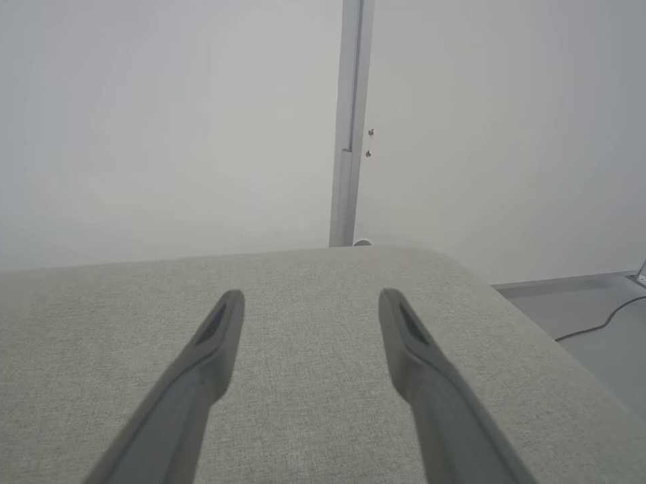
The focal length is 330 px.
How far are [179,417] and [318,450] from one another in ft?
0.547

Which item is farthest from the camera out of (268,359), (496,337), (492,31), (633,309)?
(633,309)

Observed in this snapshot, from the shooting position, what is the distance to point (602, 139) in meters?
0.770

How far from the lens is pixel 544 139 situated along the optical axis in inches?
29.16

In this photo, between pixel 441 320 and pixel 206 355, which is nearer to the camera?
pixel 206 355

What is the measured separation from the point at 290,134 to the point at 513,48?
464 millimetres

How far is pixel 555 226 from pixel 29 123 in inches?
42.67

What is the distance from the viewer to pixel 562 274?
0.940 m

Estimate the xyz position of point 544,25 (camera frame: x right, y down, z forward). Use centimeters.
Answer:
(41.6, -40.8, 62.6)

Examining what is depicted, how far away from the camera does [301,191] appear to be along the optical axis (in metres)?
0.587

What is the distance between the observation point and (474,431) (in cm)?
6.0

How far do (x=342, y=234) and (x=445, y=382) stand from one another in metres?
0.610

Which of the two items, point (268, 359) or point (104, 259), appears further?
point (104, 259)

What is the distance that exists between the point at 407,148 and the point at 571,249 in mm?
587

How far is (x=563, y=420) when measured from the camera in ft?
0.772

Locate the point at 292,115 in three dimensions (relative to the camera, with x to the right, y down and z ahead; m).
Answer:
(-0.049, -0.203, 0.529)

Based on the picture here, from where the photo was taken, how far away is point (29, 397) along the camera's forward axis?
20.9cm

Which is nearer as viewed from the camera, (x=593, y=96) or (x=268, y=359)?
(x=268, y=359)

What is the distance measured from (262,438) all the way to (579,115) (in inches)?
35.01

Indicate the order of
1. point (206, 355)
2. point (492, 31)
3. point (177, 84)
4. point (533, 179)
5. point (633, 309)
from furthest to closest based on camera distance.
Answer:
point (633, 309) → point (533, 179) → point (492, 31) → point (177, 84) → point (206, 355)

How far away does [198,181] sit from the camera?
527mm

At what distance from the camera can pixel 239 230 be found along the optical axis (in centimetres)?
58.3

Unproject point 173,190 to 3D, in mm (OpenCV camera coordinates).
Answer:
(-240, -83, 520)
